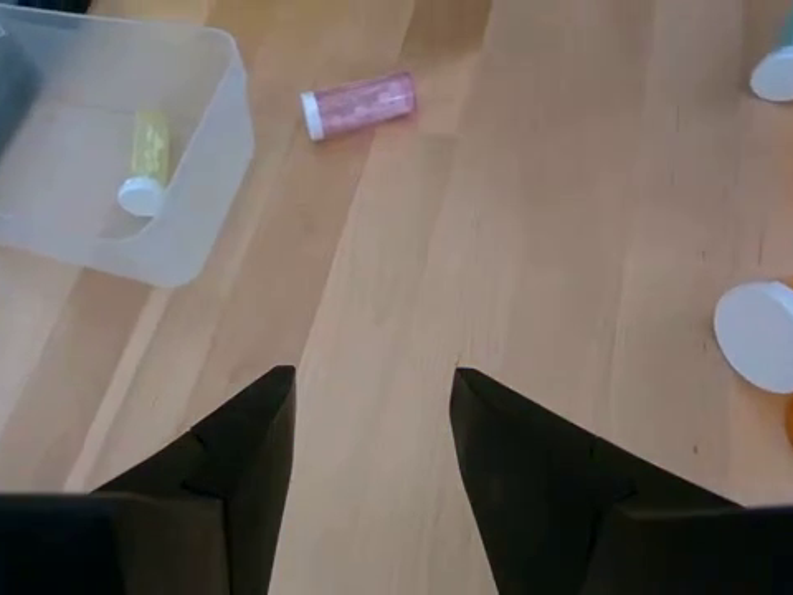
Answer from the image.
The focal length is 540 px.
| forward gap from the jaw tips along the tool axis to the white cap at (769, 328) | 98 millimetres. |
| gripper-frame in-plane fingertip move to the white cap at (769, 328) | Right: 165 millimetres, down: 26 millimetres. |
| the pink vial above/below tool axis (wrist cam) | Up: 58 millimetres. |
